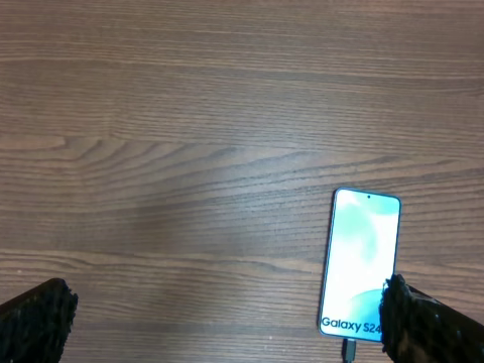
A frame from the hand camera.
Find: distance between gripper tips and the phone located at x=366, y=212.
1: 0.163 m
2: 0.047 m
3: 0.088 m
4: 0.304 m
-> 4
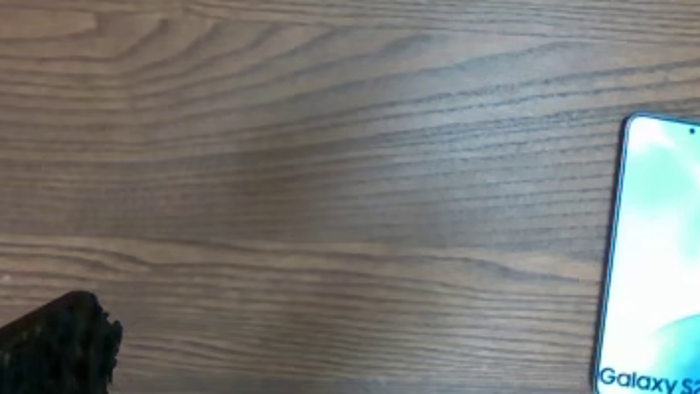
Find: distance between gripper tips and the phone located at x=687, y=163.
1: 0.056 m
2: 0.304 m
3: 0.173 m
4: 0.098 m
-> 2
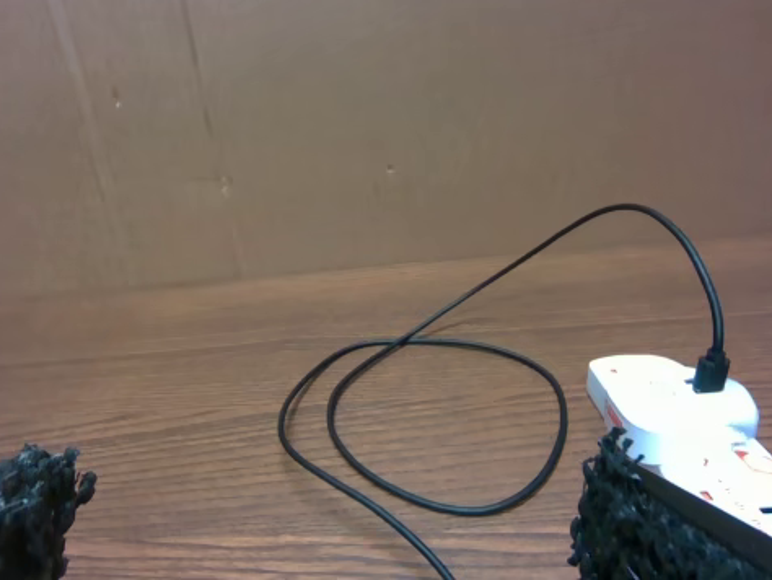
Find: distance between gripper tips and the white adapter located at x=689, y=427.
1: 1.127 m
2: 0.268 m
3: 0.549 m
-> 2
